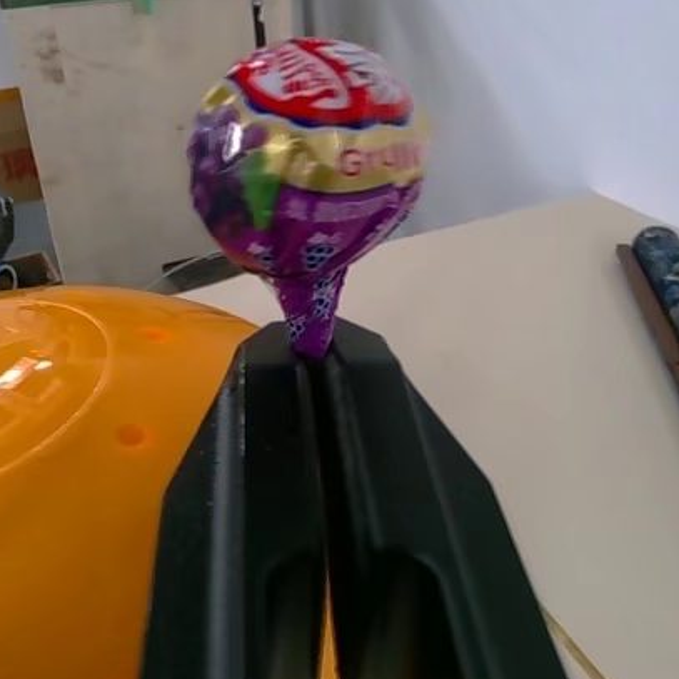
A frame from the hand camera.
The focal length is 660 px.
How much jaw opening does the purple-wrapped lollipop require?
The span of the purple-wrapped lollipop from edge to edge is 1.1 inches.
